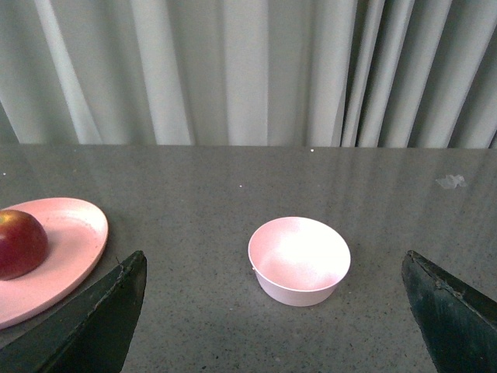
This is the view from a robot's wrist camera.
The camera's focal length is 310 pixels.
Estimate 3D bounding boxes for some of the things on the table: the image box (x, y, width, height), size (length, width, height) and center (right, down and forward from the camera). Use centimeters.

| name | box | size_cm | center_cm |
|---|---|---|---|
| pink cup | [248, 217, 103, 89] | [12.0, 11.9, 3.9] | [6.4, 9.7, 39.2] |

